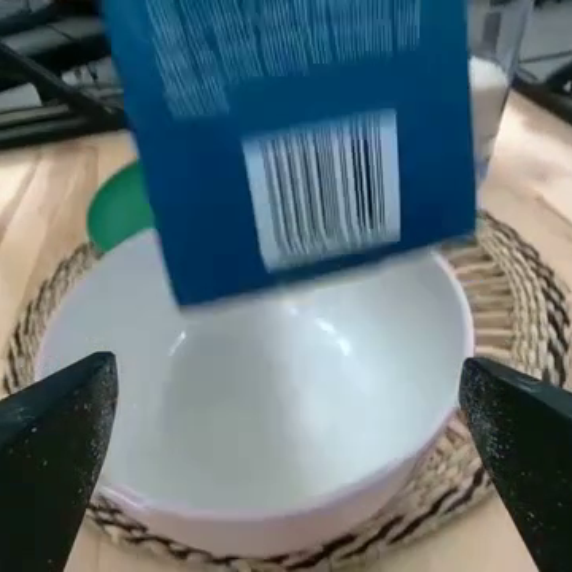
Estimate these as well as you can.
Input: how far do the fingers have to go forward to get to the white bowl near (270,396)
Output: 0.138 m
